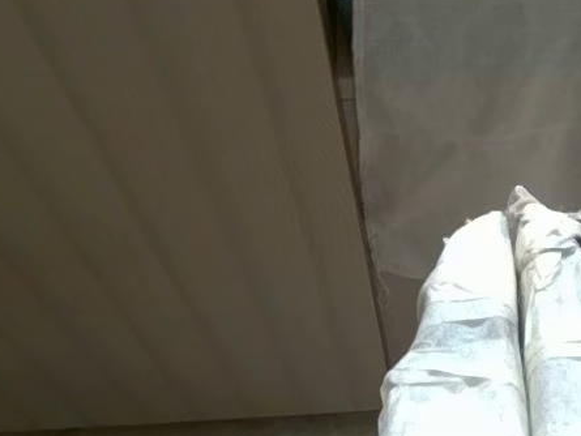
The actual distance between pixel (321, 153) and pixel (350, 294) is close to 14.3 centimeters.
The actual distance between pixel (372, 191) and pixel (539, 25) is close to 13.9 centimeters.
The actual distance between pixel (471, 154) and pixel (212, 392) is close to 34.0 centimeters.
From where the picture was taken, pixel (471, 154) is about 44.5 centimeters away.
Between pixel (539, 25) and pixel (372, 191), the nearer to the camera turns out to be pixel (539, 25).
